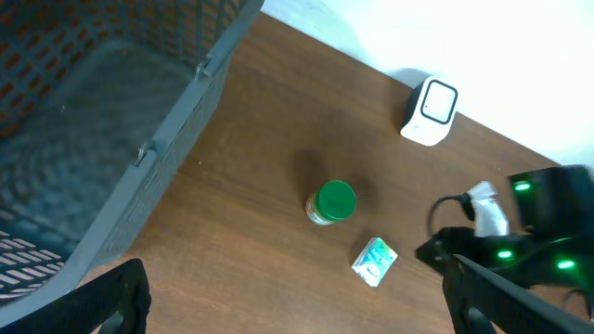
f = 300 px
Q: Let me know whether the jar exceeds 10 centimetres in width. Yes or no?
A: no
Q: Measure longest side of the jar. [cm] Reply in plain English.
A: About 9.4 centimetres, I think.
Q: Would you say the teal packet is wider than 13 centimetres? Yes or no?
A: no
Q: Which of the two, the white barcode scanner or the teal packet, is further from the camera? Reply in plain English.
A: The white barcode scanner, by depth.
